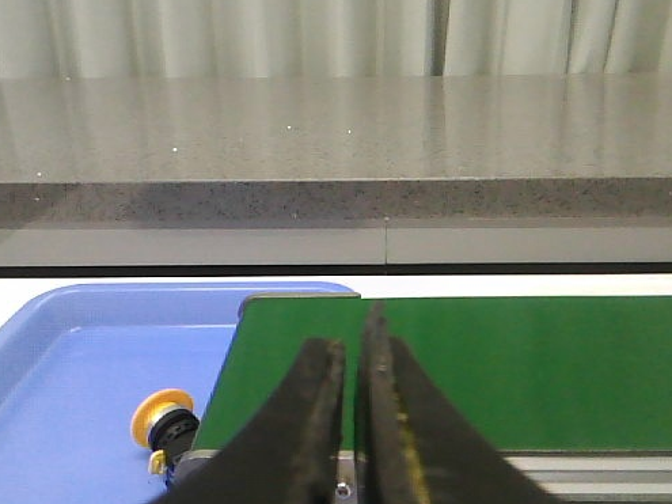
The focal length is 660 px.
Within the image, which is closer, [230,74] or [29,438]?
[29,438]

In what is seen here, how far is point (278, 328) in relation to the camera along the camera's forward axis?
0.416 meters

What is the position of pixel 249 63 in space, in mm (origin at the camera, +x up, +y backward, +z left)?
(321, -1129, 148)

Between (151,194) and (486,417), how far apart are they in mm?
399

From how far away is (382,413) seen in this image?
0.090 metres

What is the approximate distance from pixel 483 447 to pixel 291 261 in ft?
1.843

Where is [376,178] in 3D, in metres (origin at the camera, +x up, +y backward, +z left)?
(0.066, -0.599, -0.037)

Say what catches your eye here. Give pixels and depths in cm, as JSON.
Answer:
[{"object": "button", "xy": [167, 423], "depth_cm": 38.9}, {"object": "blue tray", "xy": [42, 474], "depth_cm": 39.8}]

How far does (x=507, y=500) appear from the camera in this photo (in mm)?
69

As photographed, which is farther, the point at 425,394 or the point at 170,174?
the point at 170,174

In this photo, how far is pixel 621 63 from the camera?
1.103 metres

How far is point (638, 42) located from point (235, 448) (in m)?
1.200

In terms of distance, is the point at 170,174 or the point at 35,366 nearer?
the point at 35,366

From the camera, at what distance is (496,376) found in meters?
0.356

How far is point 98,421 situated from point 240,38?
2.715ft

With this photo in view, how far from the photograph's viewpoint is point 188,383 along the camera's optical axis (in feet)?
1.568

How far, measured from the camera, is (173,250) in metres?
0.639

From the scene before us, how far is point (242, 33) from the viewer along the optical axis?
111.8cm
